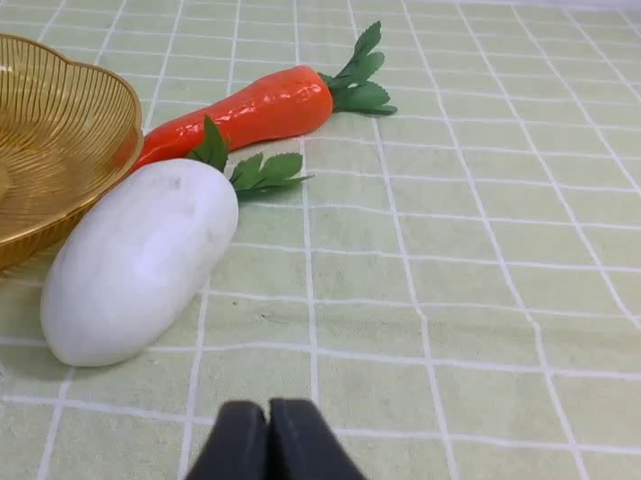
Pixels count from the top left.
[request] How far does the camera sit from the radish seen at 140,262?
[reply] 12.4 in
[request] distance camera point 487,292
[reply] 15.6 in
[request] Is the separation between point 19,195 and the camera under 10 in? (Y/N)
[reply] N
[request] At what distance from the camera does point 150,77 appear?
[reply] 22.1 in
[request] How far is point 438,433 from where the picture was taken?
[reply] 12.5 in
[request] Depth to point 372,389, please.
[reply] 13.1 in
[request] Point 50,313 closer than 20 in to the lens? (Y/N)
[reply] Y
